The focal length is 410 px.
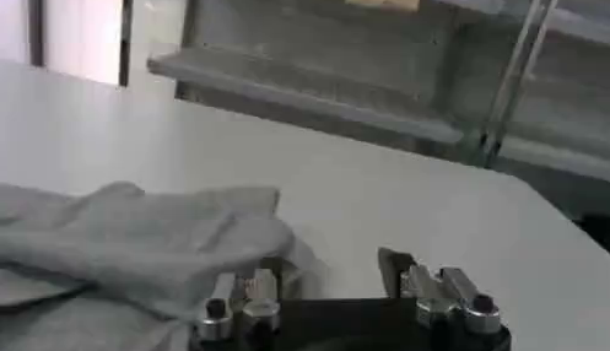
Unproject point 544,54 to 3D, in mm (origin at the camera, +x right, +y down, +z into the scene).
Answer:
(836, -422, 1372)

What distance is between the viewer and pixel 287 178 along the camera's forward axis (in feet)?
1.414

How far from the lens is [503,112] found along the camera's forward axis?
100.8 cm

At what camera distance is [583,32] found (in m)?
1.053

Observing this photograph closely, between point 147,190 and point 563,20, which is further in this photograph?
point 563,20

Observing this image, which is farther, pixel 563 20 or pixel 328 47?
pixel 328 47

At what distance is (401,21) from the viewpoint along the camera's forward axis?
1390 millimetres

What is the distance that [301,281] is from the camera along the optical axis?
0.277 m

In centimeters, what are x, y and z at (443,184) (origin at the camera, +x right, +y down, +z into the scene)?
(18.2, 1.2, 52.4)

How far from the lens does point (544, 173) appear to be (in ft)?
4.875

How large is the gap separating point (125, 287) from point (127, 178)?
0.147 metres

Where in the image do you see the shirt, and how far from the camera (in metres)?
[114,246], 0.253 metres

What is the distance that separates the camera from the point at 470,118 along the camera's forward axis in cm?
114.4

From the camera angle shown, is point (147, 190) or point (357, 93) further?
point (357, 93)

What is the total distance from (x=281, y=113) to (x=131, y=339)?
1300 mm

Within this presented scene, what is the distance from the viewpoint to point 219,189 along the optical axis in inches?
14.73

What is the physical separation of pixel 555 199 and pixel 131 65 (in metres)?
1.569

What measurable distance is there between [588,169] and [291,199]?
1182 millimetres
